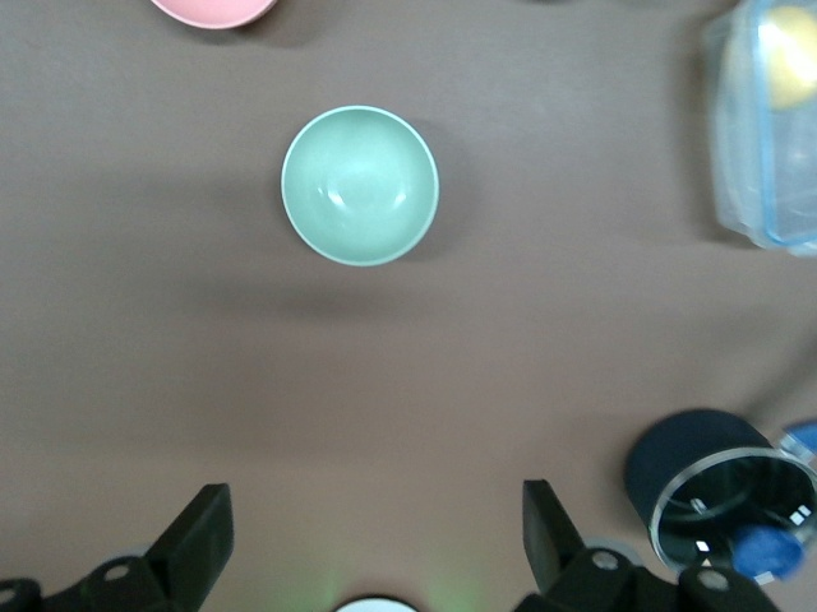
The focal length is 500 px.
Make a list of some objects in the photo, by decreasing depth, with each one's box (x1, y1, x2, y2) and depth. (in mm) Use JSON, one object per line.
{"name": "black cup", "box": [624, 409, 817, 571], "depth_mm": 520}
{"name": "blue plastic object", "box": [733, 525, 806, 579], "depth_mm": 460}
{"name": "mint green bowl", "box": [281, 106, 439, 266], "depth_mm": 454}
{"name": "yellow round object", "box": [760, 5, 817, 110], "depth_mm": 371}
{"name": "clear plastic container", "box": [705, 0, 817, 256], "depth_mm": 364}

